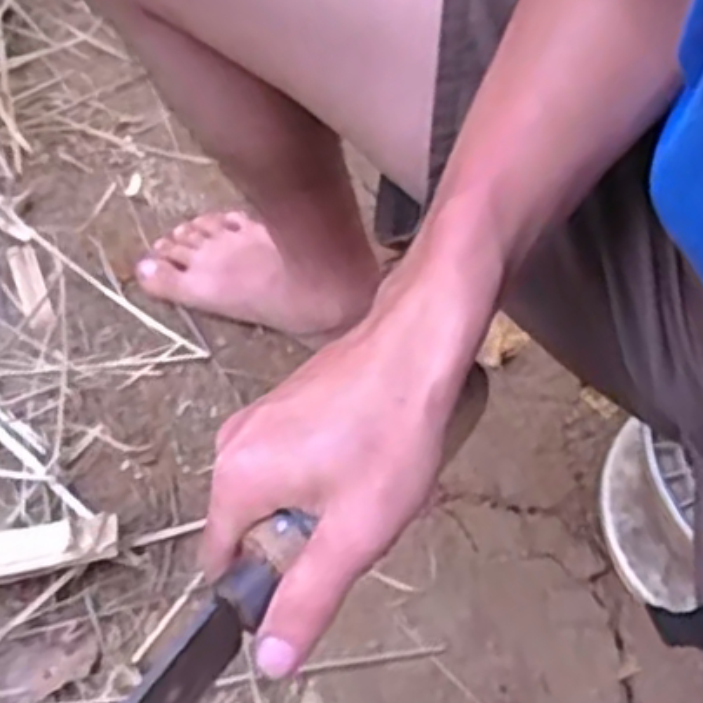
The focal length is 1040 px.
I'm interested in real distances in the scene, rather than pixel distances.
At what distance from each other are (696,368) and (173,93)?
0.32 meters

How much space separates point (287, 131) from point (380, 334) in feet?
0.85

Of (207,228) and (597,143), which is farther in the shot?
(207,228)

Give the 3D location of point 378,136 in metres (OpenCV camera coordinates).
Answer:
(0.013, -0.110, 0.523)

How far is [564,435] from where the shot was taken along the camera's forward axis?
0.84m

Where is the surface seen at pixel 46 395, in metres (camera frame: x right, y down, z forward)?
(-0.250, 0.034, 0.851)

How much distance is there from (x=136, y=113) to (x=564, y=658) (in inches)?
23.29

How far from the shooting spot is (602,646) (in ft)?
2.58

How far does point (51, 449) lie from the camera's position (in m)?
0.83

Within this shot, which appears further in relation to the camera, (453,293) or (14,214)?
(14,214)

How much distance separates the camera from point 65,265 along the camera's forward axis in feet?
2.86

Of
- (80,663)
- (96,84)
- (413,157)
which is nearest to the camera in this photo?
(413,157)

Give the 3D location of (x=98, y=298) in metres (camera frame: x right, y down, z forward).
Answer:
(-0.216, -0.047, 0.879)

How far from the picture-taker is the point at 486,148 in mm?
407

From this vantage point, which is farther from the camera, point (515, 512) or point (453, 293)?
point (515, 512)

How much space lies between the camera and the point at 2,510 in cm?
81.8

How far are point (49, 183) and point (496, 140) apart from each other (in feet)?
2.02

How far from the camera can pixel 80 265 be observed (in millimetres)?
881

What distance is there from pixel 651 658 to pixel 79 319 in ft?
1.69

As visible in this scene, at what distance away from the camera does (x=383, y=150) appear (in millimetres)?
529

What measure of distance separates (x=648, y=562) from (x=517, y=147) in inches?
18.51

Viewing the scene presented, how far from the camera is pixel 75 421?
84.5cm

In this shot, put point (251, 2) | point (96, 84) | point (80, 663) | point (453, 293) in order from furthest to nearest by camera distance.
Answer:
point (96, 84)
point (80, 663)
point (251, 2)
point (453, 293)
